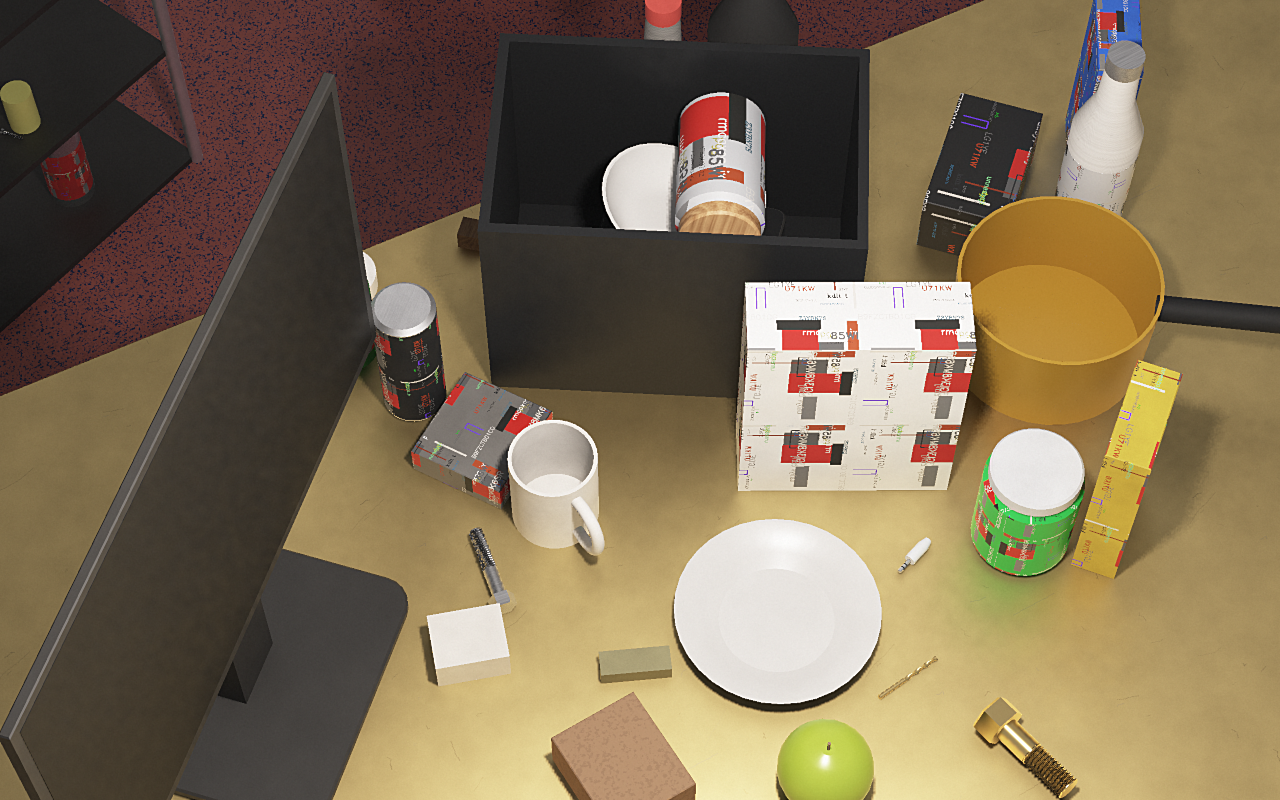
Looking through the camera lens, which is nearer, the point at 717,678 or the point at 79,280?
the point at 717,678

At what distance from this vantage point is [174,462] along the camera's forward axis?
1566 mm

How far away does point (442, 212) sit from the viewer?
326.4cm

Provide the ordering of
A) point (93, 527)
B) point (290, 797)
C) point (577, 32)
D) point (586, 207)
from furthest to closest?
point (577, 32) → point (586, 207) → point (93, 527) → point (290, 797)

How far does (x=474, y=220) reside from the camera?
213.7 centimetres

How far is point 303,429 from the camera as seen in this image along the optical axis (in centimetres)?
182.3

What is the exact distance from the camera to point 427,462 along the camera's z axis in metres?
2.000

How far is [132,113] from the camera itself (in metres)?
3.341

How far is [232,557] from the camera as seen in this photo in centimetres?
173.5

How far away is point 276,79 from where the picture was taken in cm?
338.6

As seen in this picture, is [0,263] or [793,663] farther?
[0,263]

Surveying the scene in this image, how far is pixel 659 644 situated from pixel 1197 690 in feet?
1.387

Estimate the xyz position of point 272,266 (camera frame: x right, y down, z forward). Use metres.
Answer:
(-0.249, -0.090, 1.657)

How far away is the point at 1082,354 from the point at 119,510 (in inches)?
35.94

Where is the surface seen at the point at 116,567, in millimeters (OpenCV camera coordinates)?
(-323, 103, 1512)

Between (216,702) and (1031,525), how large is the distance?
0.646m

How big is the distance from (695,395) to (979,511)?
269 mm

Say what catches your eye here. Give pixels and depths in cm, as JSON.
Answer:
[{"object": "box", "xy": [852, 384], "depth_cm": 187.6}, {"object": "mug", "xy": [555, 486], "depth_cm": 200.9}]
